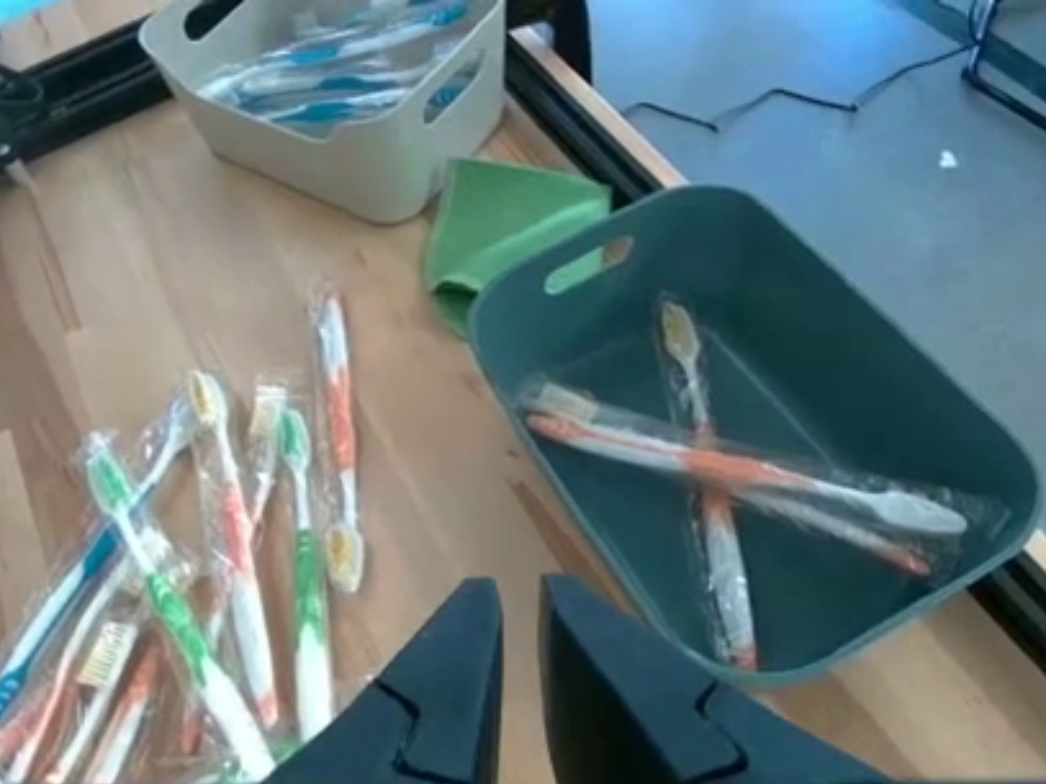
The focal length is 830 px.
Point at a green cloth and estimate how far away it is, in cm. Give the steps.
Location: (517, 206)
Edge pixels: (424, 279), (549, 172)
Span in pixels = sqrt((549 - 424)^2 + (279 - 172)^2) = 165 px
Real span ≈ 9.5 cm
Depth = focal length * real span / span in pixels = 830 * 9.5 / 165 = 47.8 cm
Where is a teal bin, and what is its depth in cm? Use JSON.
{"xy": [831, 394], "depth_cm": 36.2}
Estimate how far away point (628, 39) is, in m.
1.836
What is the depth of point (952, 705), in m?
0.324
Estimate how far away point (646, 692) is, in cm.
7.2
